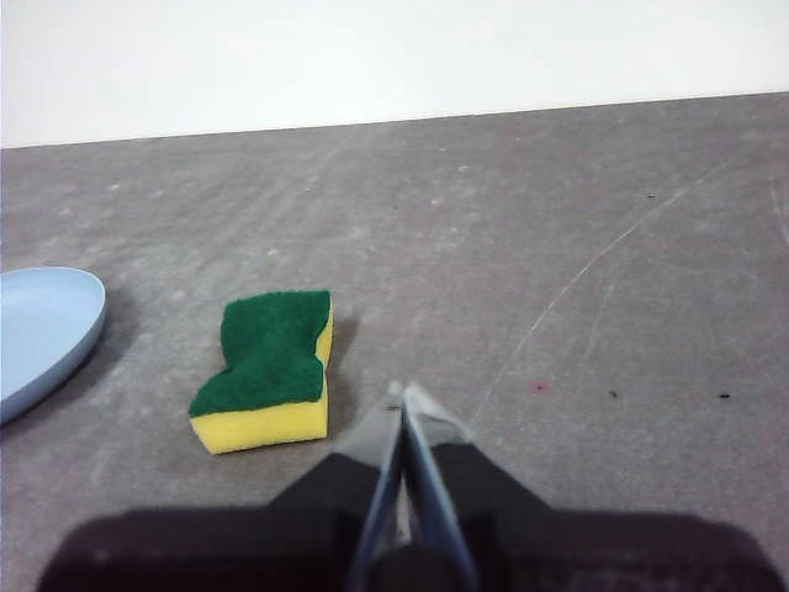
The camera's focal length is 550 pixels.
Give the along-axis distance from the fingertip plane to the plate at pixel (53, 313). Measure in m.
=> approx. 0.269 m
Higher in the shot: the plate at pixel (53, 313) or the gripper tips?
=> the plate at pixel (53, 313)
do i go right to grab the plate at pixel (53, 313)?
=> no
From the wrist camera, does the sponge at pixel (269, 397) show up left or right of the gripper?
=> left
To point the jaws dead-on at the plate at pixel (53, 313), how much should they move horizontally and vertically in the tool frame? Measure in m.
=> left by 0.261 m, down by 0.092 m
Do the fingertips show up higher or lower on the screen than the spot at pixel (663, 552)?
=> higher
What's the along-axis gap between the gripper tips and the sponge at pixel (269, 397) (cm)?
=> approx. 12.4 cm
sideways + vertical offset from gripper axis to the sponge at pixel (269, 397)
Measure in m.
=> left by 0.067 m, down by 0.075 m
